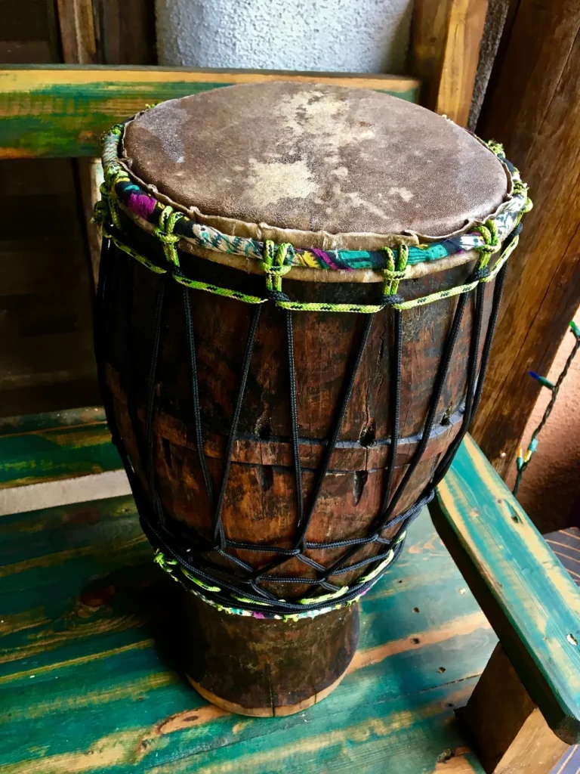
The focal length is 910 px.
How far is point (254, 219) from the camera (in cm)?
67.6
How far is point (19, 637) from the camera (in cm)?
107.7
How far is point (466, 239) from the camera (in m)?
0.687
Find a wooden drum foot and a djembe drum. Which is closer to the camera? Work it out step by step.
Wooden drum foot: pixel (266, 658), depth ~ 99.6 cm
Djembe drum: pixel (291, 356), depth ~ 70.1 cm
Compare the depths: 70.1 < 99.6
Closer: djembe drum
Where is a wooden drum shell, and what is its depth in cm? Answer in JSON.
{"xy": [269, 409], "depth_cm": 73.0}
